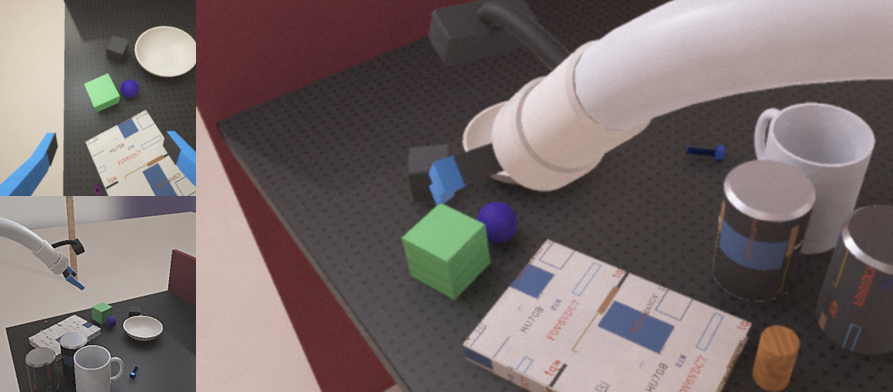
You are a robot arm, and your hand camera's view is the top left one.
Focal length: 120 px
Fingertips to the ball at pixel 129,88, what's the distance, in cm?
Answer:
16.9 centimetres
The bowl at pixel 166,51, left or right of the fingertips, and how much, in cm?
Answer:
right: 16.2 centimetres
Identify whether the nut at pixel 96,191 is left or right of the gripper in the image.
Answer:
left
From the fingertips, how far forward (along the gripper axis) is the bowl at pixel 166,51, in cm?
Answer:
24.3 centimetres
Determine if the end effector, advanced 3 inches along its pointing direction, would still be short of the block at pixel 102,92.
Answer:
yes
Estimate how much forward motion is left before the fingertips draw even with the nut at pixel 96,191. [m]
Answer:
0.069 metres
